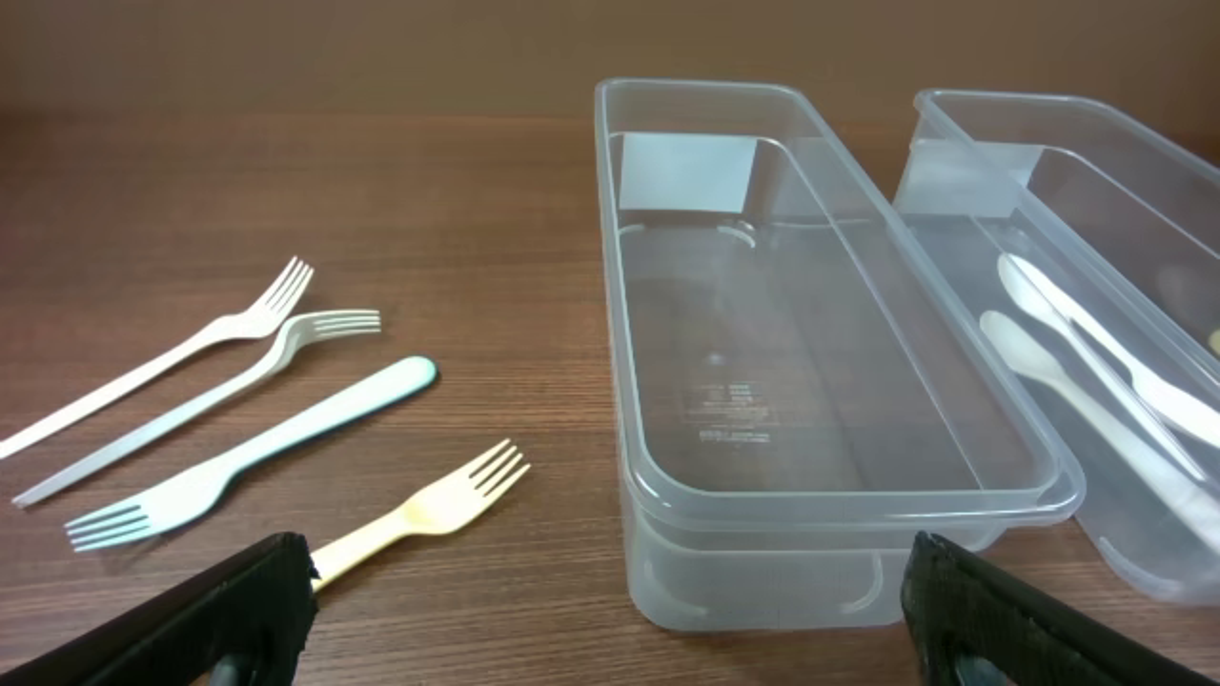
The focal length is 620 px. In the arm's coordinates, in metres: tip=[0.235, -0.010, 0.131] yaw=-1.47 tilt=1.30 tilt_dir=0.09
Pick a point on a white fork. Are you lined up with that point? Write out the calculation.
White fork: pixel (256, 322)
Where the gripper would land if lowered vertically: below the image
Gap right in the image: about -0.190 m
Gap up in the image: about 0.211 m
Image right, in the arm's axes = (cos(yaw), sin(yaw)) = (cos(-1.47), sin(-1.47)) = (0.101, -0.995)
Image up, in the arm's axes = (-sin(yaw), cos(yaw)) = (0.995, 0.101)
Move = gap right * image right + gap up * image up = -0.190 * (0.101, -0.995) + 0.211 * (0.995, 0.101) = (0.191, 0.210) m
New position = tip + move = (0.235, -0.010) + (0.191, 0.210) = (0.426, 0.200) m
Length of the move = sqrt(0.191^2 + 0.210^2) = 0.284 m
Lined up (within 0.02 m)? 0.284 >= 0.02, so no
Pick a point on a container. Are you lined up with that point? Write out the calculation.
Container: pixel (832, 425)
Where the gripper would land if lowered vertically: below the image
Gap right in the image: about 0.120 m
Gap up in the image: about 0.160 m
Image right, in the arm's axes = (cos(yaw), sin(yaw)) = (cos(-1.47), sin(-1.47)) = (0.101, -0.995)
Image up, in the arm's axes = (-sin(yaw), cos(yaw)) = (0.995, 0.101)
Move = gap right * image right + gap up * image up = 0.120 * (0.101, -0.995) + 0.160 * (0.995, 0.101) = (0.171, -0.103) m
New position = tip + move = (0.235, -0.010) + (0.171, -0.103) = (0.406, -0.113) m
Length of the move = sqrt(0.171^2 + (-0.103)^2) = 0.200 m
Lined up (within 0.02 m)? 0.200 >= 0.02, so no
